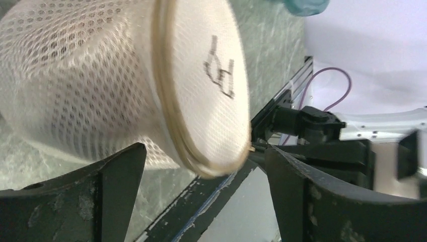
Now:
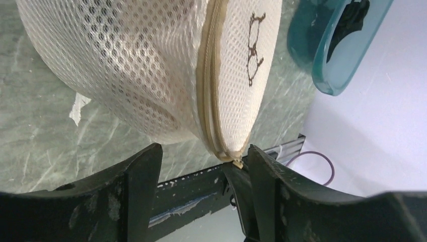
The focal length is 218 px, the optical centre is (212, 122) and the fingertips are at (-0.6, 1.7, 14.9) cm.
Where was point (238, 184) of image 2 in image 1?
[259, 161]
